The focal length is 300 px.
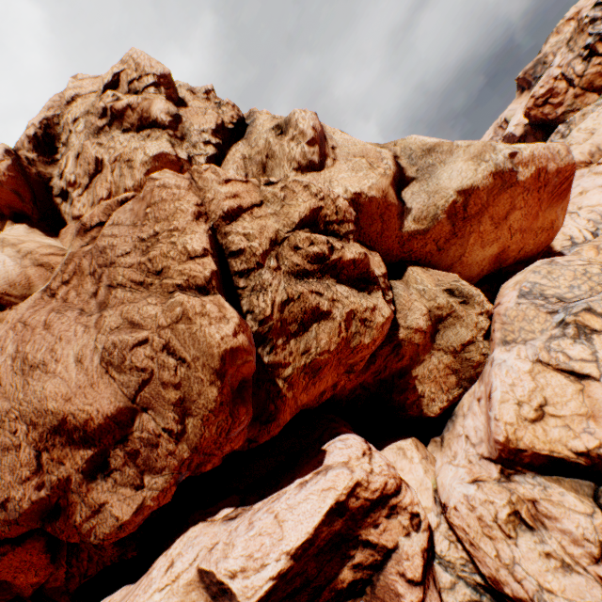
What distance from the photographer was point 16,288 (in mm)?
11383

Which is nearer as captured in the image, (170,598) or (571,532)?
(571,532)

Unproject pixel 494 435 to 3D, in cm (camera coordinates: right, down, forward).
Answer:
(516, 358, 803)

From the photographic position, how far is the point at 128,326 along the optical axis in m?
7.36

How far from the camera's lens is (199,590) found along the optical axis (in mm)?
7293

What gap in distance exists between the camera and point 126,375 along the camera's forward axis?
747cm

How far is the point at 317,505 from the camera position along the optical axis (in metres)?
7.92

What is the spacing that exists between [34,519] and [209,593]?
503 cm

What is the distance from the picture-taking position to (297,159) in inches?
424

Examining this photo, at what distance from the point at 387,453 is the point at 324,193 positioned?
956cm

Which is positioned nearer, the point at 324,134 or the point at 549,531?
the point at 549,531

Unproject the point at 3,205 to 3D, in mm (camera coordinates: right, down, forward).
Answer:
(-13329, -4275, 13477)

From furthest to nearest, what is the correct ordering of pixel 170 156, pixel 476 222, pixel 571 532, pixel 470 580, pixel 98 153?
pixel 98 153 > pixel 170 156 > pixel 476 222 > pixel 470 580 > pixel 571 532

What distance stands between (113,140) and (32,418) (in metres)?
12.2

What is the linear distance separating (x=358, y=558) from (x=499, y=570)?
360 cm

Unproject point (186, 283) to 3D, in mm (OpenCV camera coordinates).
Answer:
(-2857, -435, 7523)

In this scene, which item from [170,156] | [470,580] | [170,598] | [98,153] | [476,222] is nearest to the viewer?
[170,598]

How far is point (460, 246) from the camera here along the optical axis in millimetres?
11969

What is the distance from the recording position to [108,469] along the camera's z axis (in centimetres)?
796

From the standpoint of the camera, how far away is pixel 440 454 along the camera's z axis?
11445mm

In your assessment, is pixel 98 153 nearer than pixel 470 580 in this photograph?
No

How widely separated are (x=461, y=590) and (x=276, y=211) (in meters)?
12.5

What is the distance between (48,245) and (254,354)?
11668 mm
